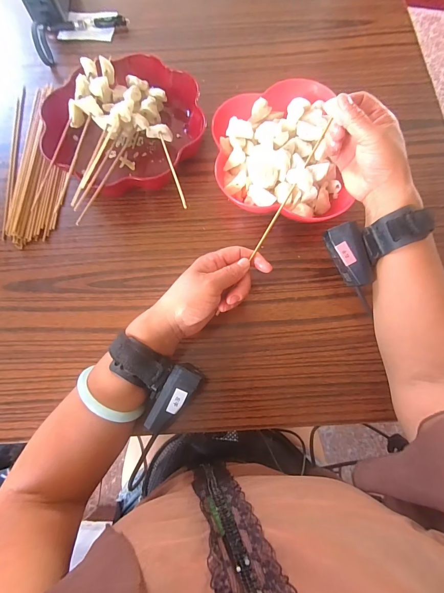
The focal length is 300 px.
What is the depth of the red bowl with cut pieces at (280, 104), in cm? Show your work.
Edge pixels: (298, 78), (298, 222)
True size parallel to the image plane ~ 18.4 cm
Apparent size = 222 - 78 = 144 px
Distance from the camera = focal length * true size / apparent size = 300 * 18.4 / 144 = 38.3 cm
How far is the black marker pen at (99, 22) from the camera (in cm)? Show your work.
Edge pixels: (66, 22), (127, 19)
True size parallel to the image plane ~ 9.9 cm
Apparent size = sqrt((127 - 66)**2 + (22 - 19)**2) = 61 px
Distance from the camera = focal length * true size / apparent size = 300 * 9.9 / 61 = 48.7 cm
